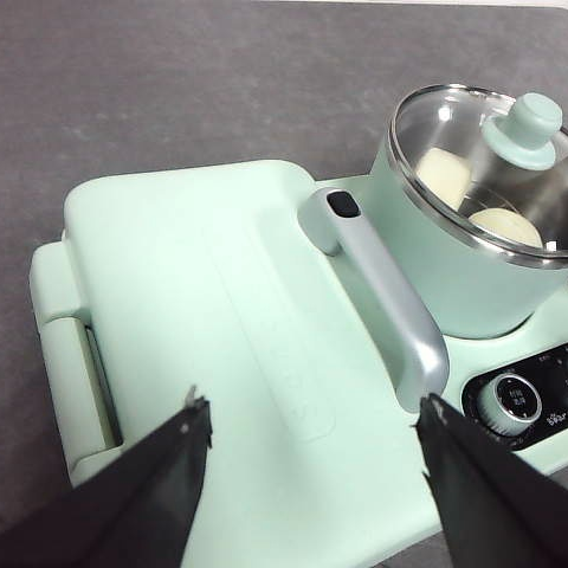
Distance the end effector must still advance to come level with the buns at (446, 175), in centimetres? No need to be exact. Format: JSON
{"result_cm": 25}
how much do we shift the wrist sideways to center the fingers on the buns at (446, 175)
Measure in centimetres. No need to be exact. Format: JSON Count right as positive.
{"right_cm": 9}
